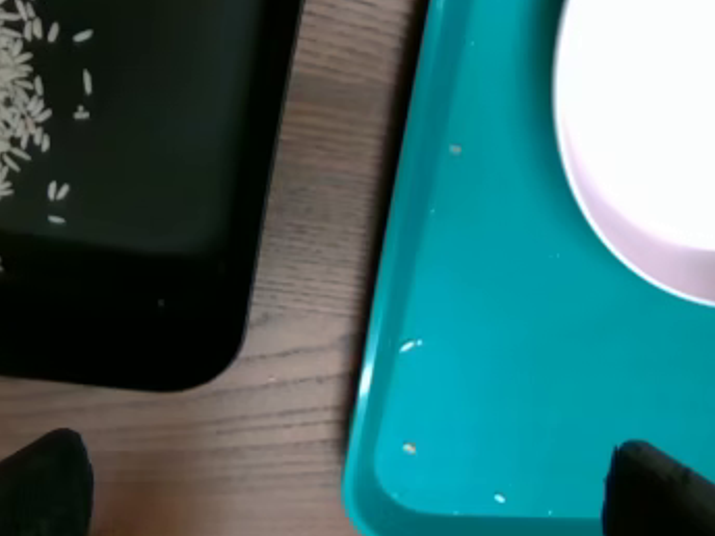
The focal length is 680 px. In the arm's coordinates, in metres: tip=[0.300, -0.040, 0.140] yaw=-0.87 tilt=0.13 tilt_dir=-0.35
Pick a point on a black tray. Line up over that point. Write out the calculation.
Black tray: pixel (111, 310)
Going straight down, the gripper lands at: (300, 162)
Gap right in the picture: about -0.069 m
Gap up in the picture: about -0.052 m
Picture right, in the arm's axes = (cos(yaw), sin(yaw)) = (cos(-0.87), sin(-0.87)) = (0.645, -0.764)
Picture up, in the arm's axes = (-sin(yaw), cos(yaw)) = (0.764, 0.645)
Move = gap right * picture right + gap up * picture up = -0.069 * (0.645, -0.764) + (-0.052) * (0.764, 0.645) = (-0.084, 0.019) m
Target = tip + move = (0.300, -0.040) + (-0.084, 0.019) = (0.216, -0.021) m
Distance to move = sqrt((-0.084)^2 + 0.019^2) = 0.086 m
Lined up to begin with (within 0.02 m)? 0.086 >= 0.02, so no
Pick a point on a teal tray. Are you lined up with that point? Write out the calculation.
Teal tray: pixel (541, 362)
Going straight down, the gripper lands at: (300, 162)
Gap right in the picture: about 0.095 m
Gap up in the picture: about -0.086 m
Picture right, in the arm's axes = (cos(yaw), sin(yaw)) = (cos(-0.87), sin(-0.87)) = (0.645, -0.764)
Picture up, in the arm's axes = (-sin(yaw), cos(yaw)) = (0.764, 0.645)
Move = gap right * picture right + gap up * picture up = 0.095 * (0.645, -0.764) + (-0.086) * (0.764, 0.645) = (-0.004, -0.128) m
Target = tip + move = (0.300, -0.040) + (-0.004, -0.128) = (0.296, -0.168) m
Distance to move = sqrt((-0.004)^2 + (-0.128)^2) = 0.128 m
Lined up (within 0.02 m)? 0.128 >= 0.02, so no
